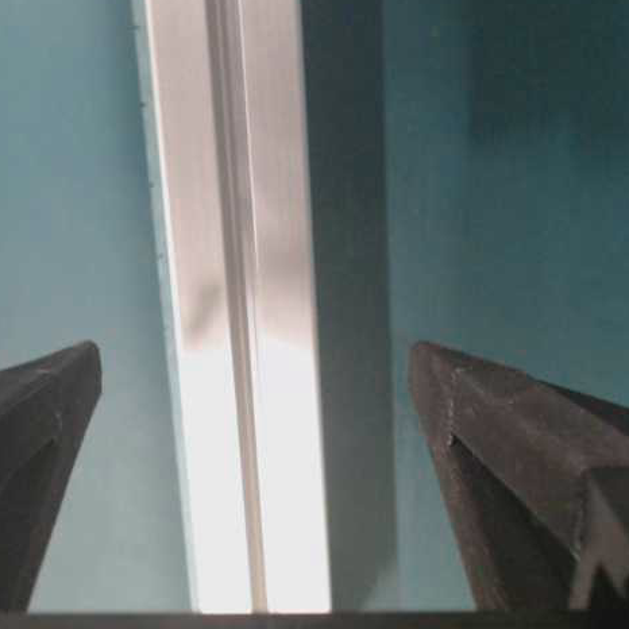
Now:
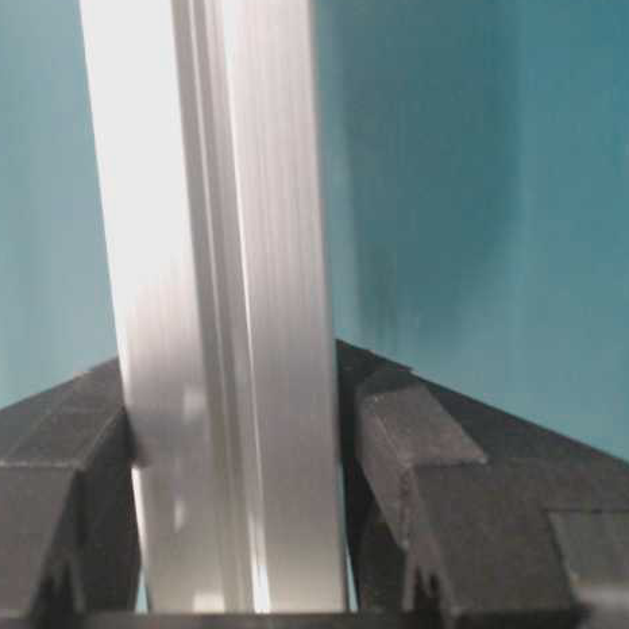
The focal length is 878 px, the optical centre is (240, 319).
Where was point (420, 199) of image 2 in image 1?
[453, 295]
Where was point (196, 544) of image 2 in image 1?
out of view
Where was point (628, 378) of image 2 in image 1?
out of view
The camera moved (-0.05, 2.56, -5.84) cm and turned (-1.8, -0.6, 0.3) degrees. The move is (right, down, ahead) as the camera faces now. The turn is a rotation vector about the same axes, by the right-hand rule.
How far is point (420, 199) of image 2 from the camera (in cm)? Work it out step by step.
Same point in image 1: (453, 295)
Lens distortion: small
With the camera's turn undone = (453, 295) rotated by (1.8, 0.6, -0.3) degrees = (463, 266)
Shift in y = 266 - 199 = 67 px
Pixels from centre = 266 - 319 = -53 px
Depth = (focal length * move down - pixels from centre * move ahead) / shift = (878 * 2.56 - (-53) * (-5.84)) / 67 = (2247.68 - 309.52) / 67 = 1938.16 / 67 = 28.9 cm
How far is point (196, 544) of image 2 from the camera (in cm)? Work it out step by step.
Same point in image 1: out of view, so can't triangulate
Estimated depth ~ 11.8 cm
